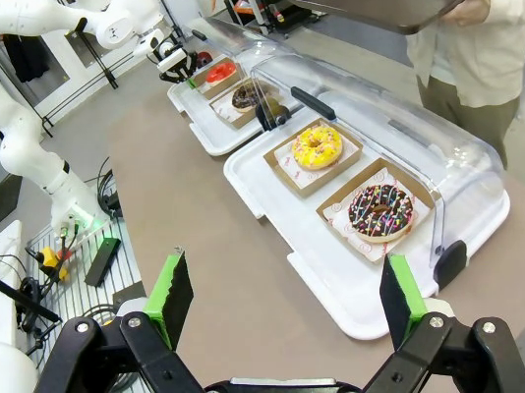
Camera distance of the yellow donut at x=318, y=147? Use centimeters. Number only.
63.3
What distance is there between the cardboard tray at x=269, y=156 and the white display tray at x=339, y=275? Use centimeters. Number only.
27.6
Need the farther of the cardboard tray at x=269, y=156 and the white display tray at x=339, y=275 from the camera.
cardboard tray
